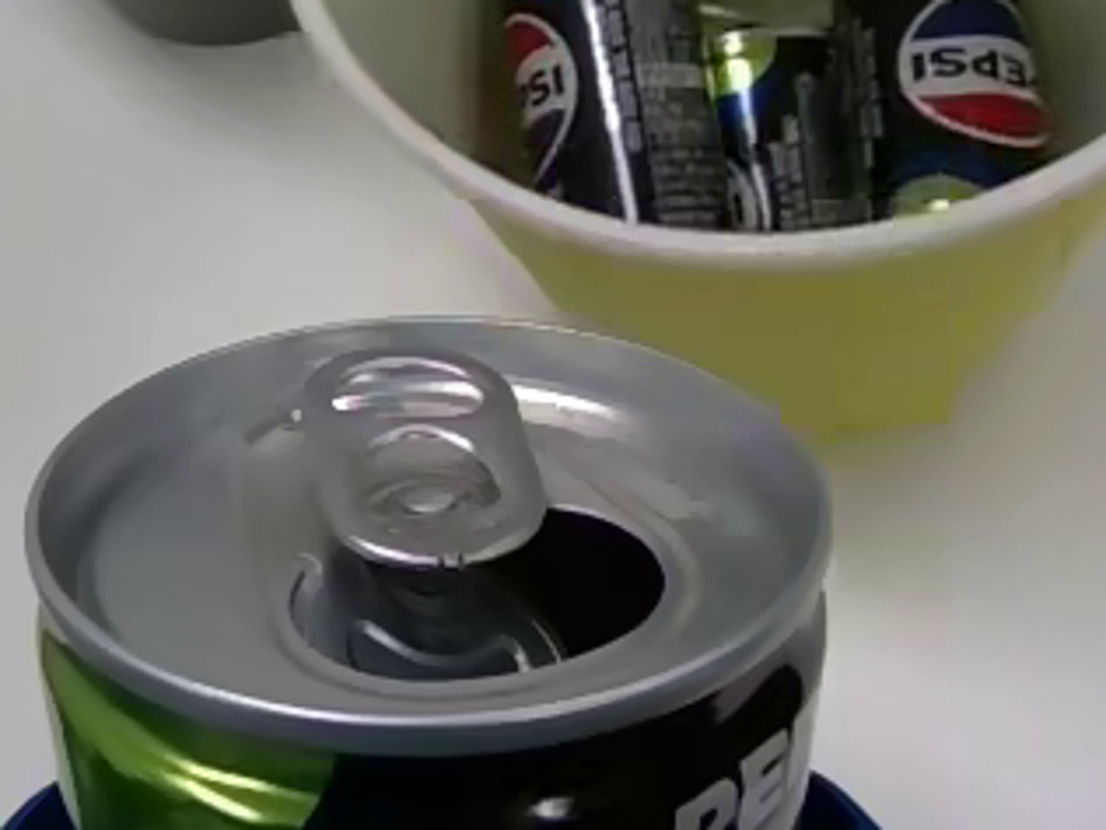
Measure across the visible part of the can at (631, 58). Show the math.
Physical size ≈ 5.2 cm
Opposite edges: (513, 77), (699, 48)
Size in the image = √((699 − 513)² + (77 − 48)²) = 188 px
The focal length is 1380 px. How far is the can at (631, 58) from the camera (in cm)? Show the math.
Depth = focal length × physical size ÷ size in the image = 1380 × 5.2 ÷ 188 = 38.2 cm
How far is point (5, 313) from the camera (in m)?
0.537
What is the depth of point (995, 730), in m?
0.398
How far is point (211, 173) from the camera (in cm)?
53.7
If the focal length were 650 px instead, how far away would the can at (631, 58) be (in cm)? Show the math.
Depth = focal length × physical size ÷ size in the image = 650 × 5.2 ÷ 188 = 18.0 cm
